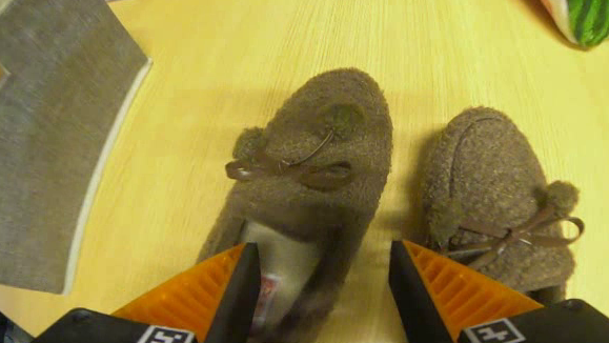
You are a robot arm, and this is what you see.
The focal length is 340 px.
Next, the distance between the surface at (x=318, y=2) and the round pale-wood counter at (x=443, y=14). Use centimeters.
13cm
What's the depth to the round pale-wood counter at (x=443, y=14), in centimeters?
29cm
The surface at (x=469, y=168) and the surface at (x=146, y=205): which is further from the camera?
The surface at (x=146, y=205)
Please determine whether the surface at (x=221, y=184) is closer to the camera than the surface at (x=318, y=2). Yes or no?
Yes
What's the z-distance of the surface at (x=516, y=193) from the camera, in centimeters?
15cm
